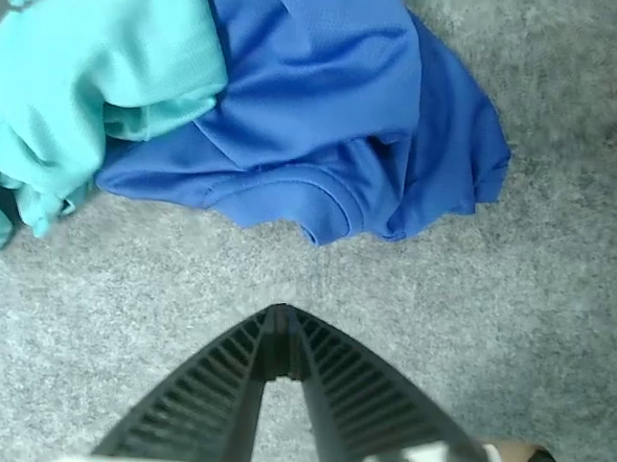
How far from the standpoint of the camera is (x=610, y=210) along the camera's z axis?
21.8 centimetres

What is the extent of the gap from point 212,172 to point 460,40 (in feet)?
0.438

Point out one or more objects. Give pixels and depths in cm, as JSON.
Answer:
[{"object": "turquoise shirt", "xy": [88, 79], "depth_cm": 18.9}, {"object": "blue shirt", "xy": [348, 122], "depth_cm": 19.0}]

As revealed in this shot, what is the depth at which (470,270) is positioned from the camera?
9.09 inches

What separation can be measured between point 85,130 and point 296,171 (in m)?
0.092

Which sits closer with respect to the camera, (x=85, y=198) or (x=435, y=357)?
(x=435, y=357)

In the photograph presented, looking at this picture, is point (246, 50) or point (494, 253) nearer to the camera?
point (246, 50)

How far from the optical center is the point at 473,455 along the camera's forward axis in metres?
0.075

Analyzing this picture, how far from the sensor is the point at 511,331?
0.755 ft

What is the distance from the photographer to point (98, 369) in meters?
0.271

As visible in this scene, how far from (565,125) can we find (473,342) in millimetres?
111

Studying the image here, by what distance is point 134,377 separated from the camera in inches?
10.59

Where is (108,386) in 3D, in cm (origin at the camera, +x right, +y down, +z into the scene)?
(-11.4, 8.9, 27.2)

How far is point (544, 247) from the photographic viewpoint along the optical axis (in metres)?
0.225

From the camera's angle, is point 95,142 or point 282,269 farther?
point 282,269

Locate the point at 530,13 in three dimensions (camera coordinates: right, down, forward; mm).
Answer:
(101, -99, 214)

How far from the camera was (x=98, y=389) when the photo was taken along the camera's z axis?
0.273m

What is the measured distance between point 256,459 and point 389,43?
0.726ft
